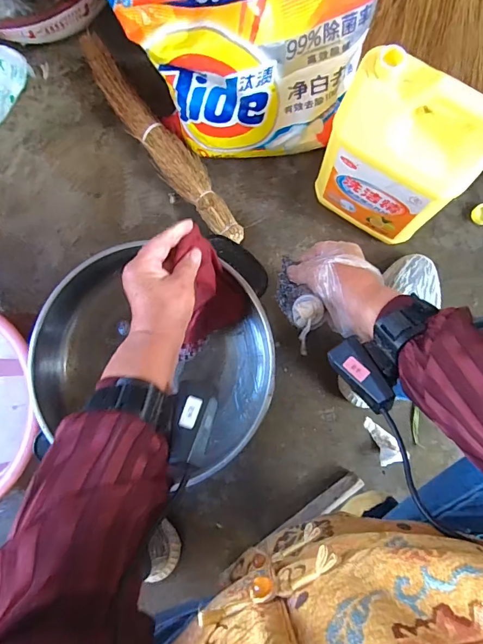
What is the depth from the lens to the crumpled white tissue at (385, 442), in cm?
62.9
